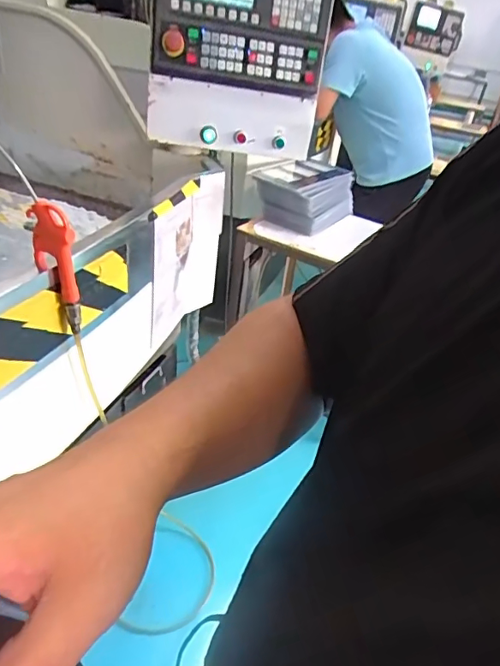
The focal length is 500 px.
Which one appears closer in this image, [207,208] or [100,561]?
[100,561]

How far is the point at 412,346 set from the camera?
239mm

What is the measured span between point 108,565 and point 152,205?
2.846ft

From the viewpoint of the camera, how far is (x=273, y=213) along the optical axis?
1.654 metres

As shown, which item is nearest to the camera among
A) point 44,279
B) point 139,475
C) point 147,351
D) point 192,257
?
point 139,475

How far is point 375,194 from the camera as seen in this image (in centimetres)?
224.0

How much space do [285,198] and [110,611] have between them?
1.531 meters

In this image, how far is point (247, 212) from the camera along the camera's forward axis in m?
1.892

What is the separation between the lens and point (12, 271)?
97.2 cm

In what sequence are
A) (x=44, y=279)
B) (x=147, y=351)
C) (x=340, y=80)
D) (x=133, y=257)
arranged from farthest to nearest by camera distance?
(x=340, y=80)
(x=147, y=351)
(x=133, y=257)
(x=44, y=279)

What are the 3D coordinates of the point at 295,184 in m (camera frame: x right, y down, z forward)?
(0.149, -0.476, 1.661)

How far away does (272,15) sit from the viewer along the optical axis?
1144 mm

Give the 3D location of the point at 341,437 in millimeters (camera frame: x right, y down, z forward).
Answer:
(48, 55, 260)

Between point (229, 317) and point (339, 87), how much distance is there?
1.012 metres

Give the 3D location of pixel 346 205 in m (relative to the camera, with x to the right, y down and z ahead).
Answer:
(0.352, -0.463, 1.870)

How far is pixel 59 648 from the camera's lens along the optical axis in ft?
0.571

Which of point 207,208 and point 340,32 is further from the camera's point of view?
point 340,32

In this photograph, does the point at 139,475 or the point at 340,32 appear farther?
the point at 340,32

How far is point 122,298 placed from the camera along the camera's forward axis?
915 mm

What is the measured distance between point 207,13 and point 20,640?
1.231 meters

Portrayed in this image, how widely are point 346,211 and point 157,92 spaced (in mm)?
909

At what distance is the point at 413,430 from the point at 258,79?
1.162m

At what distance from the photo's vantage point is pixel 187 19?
3.613 feet
